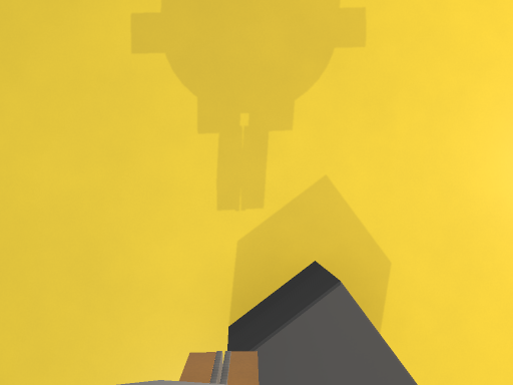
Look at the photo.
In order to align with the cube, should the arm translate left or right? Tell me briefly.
Hmm, right.
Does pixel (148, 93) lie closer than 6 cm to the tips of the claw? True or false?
False.
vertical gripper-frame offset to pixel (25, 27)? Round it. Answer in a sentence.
Shift 14 cm up to line up.
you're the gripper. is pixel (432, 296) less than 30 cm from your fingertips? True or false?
True.
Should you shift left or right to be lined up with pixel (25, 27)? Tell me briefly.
My answer: left.
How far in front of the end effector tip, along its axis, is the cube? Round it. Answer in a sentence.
It's 2 cm.
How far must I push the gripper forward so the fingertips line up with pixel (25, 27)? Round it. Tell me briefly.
Something like 7 cm.
